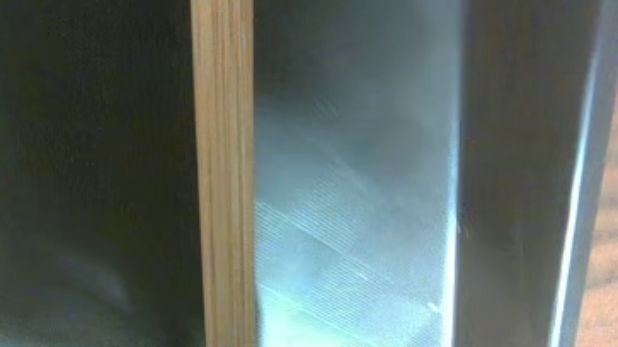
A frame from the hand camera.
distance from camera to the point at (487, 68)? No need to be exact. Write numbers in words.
Nine centimetres.
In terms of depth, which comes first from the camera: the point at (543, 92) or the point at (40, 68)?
The point at (40, 68).
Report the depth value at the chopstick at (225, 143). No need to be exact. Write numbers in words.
Seven centimetres.
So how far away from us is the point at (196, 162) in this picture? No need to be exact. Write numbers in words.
Eight centimetres.
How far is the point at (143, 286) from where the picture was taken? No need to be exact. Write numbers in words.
Nine centimetres.
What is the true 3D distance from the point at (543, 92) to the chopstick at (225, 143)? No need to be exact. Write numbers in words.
Five centimetres.
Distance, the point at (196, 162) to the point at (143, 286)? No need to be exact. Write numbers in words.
Two centimetres.
